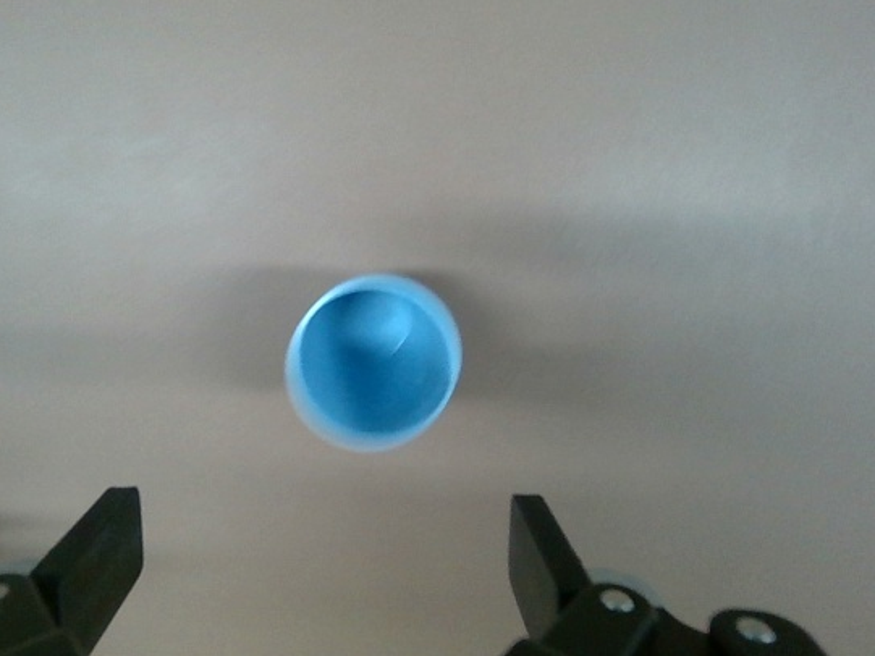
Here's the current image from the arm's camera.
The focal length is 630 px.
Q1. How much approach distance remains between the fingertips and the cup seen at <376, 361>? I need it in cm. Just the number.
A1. 23.2

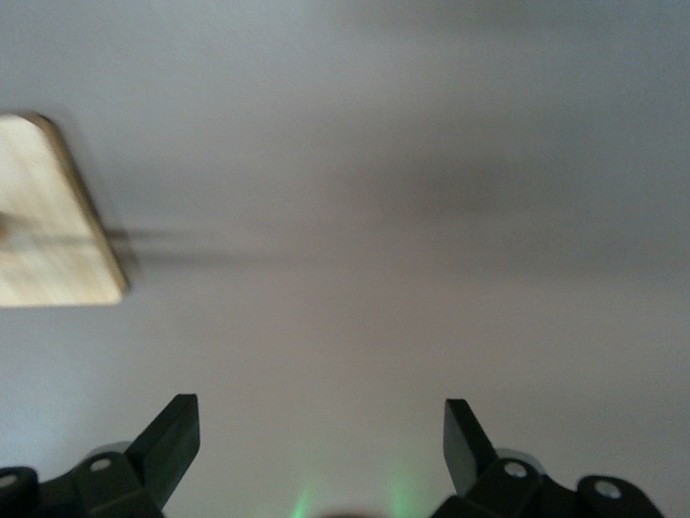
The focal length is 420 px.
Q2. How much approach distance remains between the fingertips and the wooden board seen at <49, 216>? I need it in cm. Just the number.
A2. 16.0

